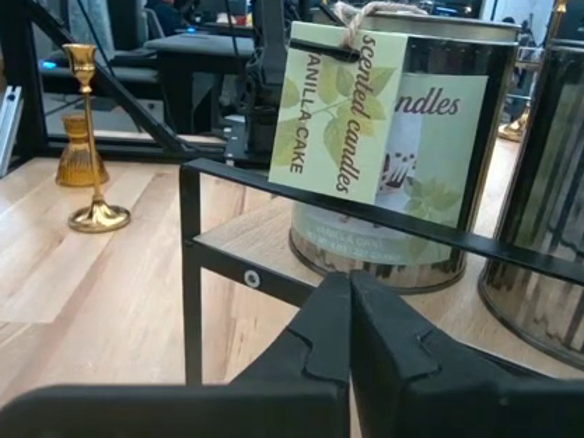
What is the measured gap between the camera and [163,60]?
1.16 m

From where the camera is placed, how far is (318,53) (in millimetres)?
132

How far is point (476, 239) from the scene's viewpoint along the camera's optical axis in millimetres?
137

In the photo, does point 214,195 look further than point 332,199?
Yes

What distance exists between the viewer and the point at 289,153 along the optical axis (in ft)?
0.47

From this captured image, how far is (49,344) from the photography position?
340 mm

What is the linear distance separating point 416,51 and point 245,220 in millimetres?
116

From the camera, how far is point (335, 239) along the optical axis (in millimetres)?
162

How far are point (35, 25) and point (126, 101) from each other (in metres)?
0.19

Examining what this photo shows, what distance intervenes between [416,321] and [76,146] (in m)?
0.64

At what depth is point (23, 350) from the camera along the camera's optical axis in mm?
334

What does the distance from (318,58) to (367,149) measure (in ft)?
0.10

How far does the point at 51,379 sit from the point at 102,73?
0.52 m

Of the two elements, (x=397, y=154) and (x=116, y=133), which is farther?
(x=116, y=133)

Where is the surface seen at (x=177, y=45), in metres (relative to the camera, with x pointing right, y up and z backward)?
(-0.289, 0.439, -1.148)

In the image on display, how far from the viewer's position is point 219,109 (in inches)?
51.89

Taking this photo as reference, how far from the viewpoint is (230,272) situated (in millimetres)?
187

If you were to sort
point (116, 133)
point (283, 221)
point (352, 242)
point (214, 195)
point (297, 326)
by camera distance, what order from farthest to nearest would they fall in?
point (116, 133) → point (214, 195) → point (283, 221) → point (352, 242) → point (297, 326)

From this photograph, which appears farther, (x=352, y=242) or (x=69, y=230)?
(x=69, y=230)

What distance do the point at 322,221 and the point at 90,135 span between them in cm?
49.2

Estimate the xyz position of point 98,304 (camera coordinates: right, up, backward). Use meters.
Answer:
(-0.164, -0.072, -0.390)

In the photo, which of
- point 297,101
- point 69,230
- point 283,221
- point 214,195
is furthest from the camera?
point 214,195

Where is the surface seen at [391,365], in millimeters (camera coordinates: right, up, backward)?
(15, -22, -69)
